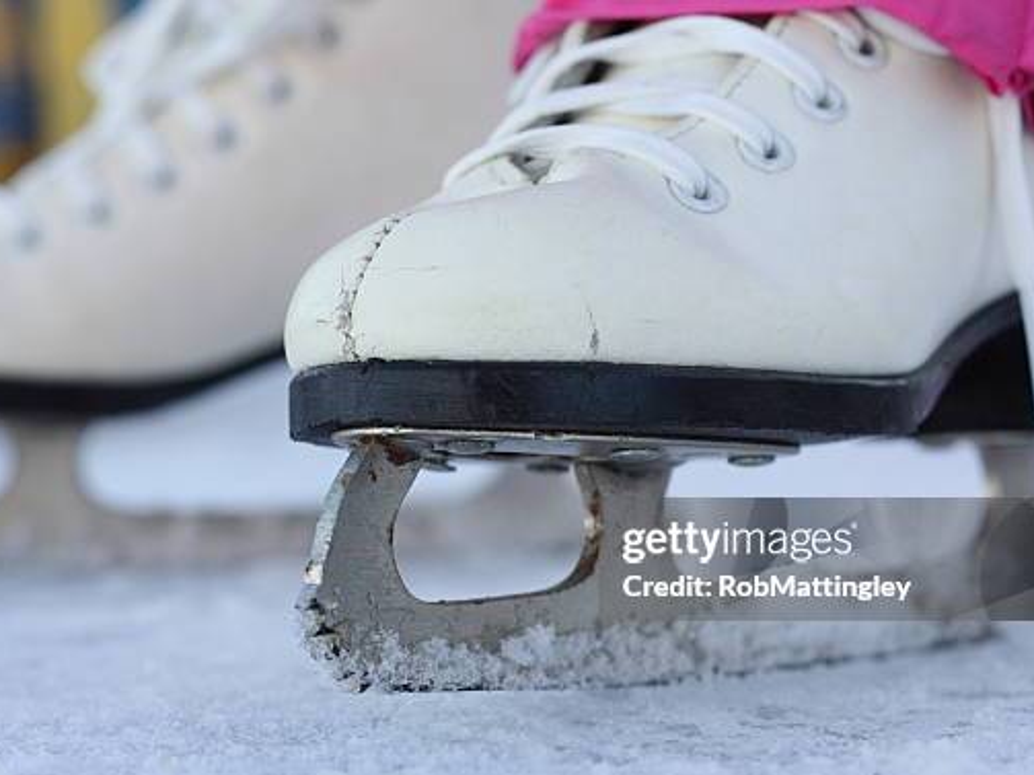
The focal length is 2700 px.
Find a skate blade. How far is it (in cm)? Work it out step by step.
Location: (564, 611)
Endpoints: (311, 562), (983, 630)
Apparent size = √((983 − 311)² + (630 − 562)²) = 675 px
Physical size ≈ 17.0 cm
Depth = focal length × physical size / apparent size = 2700 × 17.0 / 675 = 68.0 cm
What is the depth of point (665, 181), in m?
0.688
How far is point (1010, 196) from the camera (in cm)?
75.0
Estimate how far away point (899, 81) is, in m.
0.739
